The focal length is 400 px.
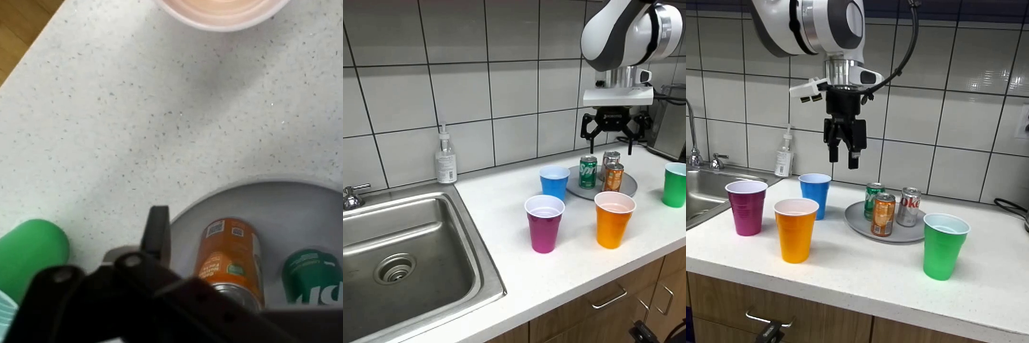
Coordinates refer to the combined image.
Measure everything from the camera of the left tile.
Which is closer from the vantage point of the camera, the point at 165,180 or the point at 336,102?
the point at 336,102

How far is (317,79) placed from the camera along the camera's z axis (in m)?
0.316

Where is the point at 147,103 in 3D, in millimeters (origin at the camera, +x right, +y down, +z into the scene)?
(-19, -57, 342)

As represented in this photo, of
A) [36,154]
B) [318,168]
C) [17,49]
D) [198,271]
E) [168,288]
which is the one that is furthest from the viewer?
[17,49]

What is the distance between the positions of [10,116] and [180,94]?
0.493ft

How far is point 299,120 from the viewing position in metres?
0.329

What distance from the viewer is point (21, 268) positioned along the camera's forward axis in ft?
1.067

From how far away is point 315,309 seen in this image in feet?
0.314

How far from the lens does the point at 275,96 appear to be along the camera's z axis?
1.068ft

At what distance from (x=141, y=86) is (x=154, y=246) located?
0.231 m

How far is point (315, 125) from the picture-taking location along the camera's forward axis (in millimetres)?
328

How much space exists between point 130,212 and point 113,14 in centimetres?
17.2

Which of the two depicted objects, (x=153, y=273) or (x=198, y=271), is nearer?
(x=153, y=273)

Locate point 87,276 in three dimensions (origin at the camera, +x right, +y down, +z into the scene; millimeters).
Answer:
(-24, 30, 117)

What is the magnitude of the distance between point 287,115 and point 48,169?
218mm

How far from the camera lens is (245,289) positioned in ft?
0.871

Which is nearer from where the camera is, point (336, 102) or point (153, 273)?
point (153, 273)

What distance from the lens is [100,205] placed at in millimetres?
379

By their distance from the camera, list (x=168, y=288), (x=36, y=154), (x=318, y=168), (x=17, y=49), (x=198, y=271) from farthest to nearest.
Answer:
(x=17, y=49) > (x=36, y=154) > (x=318, y=168) > (x=198, y=271) > (x=168, y=288)

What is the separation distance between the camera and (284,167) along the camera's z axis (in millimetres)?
344

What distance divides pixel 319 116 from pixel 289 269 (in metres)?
0.140

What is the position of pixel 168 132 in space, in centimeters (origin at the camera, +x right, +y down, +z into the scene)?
(-0.2, -3.3, 34.7)

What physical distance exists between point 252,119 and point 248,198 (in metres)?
0.071
